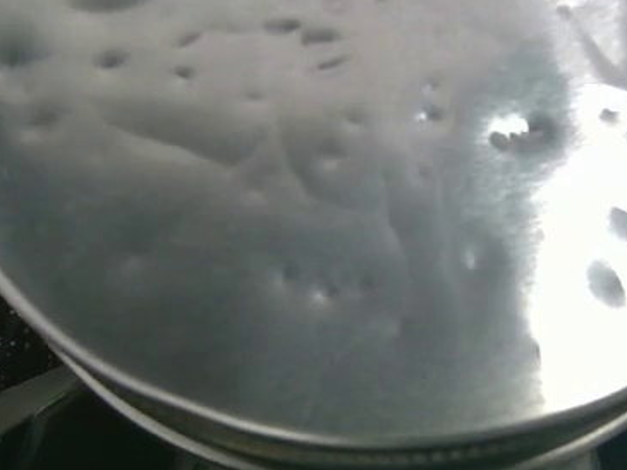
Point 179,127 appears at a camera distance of 6.0 cm.
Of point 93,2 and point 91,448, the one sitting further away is point 91,448.
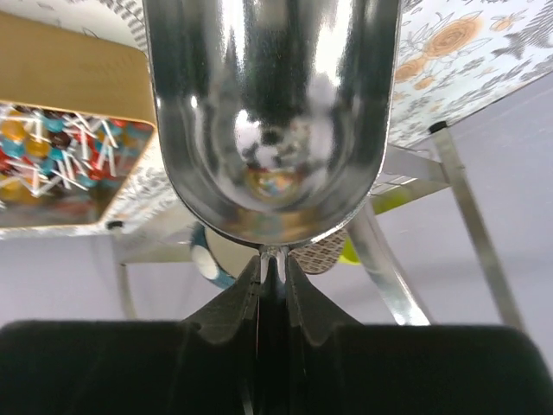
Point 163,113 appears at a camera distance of 11.5 cm.
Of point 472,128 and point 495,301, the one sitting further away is point 472,128.
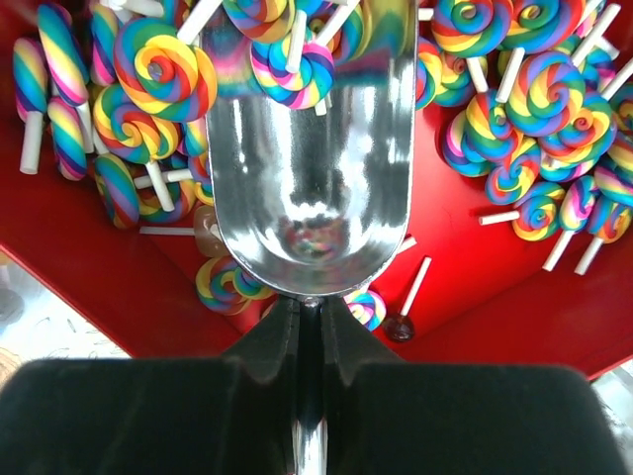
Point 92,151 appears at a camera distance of 12.6 cm.
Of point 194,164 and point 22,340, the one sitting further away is point 22,340.
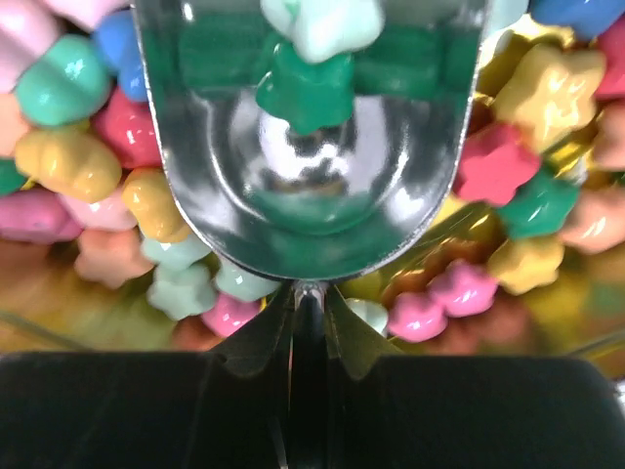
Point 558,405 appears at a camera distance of 3.2 cm.
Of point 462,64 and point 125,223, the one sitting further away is point 125,223.
